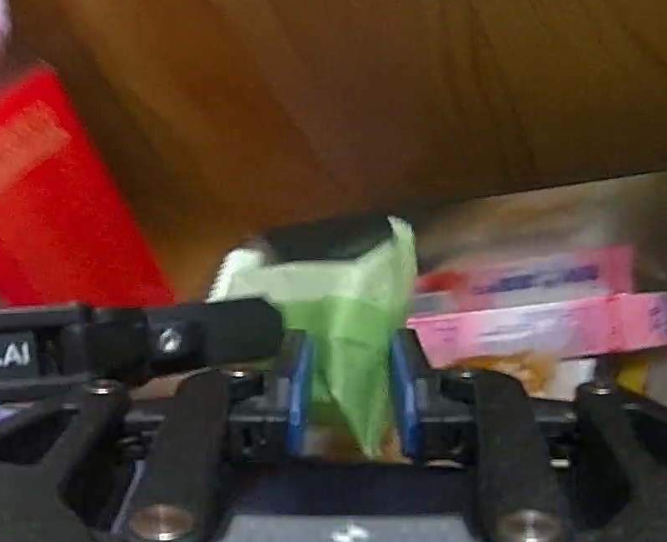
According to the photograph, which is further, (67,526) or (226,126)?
(226,126)

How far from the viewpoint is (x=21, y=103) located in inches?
12.01

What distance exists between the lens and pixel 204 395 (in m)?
0.09

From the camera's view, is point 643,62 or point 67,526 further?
point 643,62

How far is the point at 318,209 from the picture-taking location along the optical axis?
33.3 centimetres

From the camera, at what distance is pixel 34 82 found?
0.31 m

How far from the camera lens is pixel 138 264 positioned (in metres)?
0.38

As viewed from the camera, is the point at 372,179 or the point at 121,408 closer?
the point at 121,408

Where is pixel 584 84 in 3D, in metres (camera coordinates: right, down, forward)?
(0.096, -0.069, 0.215)

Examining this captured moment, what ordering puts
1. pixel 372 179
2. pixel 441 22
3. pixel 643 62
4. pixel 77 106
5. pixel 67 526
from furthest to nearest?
pixel 77 106 → pixel 372 179 → pixel 441 22 → pixel 643 62 → pixel 67 526

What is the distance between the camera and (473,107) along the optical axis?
246 millimetres

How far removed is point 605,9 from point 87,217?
294 millimetres

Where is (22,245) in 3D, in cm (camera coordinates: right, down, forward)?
(-17.1, -1.0, 31.1)

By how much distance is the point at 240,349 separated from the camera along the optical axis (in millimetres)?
150

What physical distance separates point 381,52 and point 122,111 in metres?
0.19

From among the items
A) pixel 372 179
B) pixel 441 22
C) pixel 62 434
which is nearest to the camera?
pixel 62 434

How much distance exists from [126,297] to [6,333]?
265 mm

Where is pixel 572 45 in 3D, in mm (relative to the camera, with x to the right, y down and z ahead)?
(89, -82, 206)

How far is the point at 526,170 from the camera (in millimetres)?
255

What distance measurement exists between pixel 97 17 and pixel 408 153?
195 mm

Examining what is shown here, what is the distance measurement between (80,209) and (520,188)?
244 mm

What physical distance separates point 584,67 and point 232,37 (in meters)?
0.16

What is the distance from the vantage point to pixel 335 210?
0.33 m
